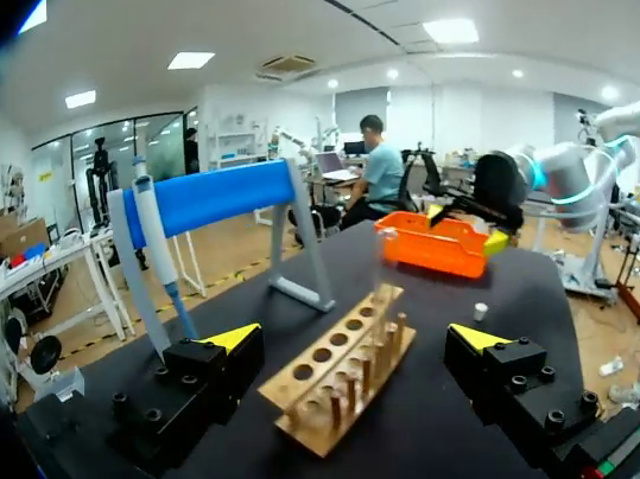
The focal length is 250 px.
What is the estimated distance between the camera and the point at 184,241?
3.15 metres

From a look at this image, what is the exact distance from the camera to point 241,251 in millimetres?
2712

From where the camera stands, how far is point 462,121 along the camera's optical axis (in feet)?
13.31

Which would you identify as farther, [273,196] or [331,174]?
[331,174]

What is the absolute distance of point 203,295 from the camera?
6.168ft

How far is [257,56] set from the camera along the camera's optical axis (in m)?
3.03

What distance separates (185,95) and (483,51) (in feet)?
18.35

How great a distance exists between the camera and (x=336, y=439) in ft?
0.68

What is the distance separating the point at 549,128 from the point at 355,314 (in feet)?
17.98

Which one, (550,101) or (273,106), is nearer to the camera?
(550,101)

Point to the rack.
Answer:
(318, 384)

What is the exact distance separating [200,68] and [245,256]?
10.498 ft

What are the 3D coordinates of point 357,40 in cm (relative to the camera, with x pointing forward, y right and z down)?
(266.1, 41.8, -274.8)

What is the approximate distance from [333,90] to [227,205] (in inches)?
245.53

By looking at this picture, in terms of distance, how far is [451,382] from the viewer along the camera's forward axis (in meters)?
0.26

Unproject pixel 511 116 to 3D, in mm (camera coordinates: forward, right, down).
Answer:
(3392, 3593, -2414)

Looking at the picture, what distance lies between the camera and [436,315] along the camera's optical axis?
401 millimetres

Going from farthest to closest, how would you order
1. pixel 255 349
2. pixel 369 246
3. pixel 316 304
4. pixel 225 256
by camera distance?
pixel 225 256 → pixel 369 246 → pixel 316 304 → pixel 255 349
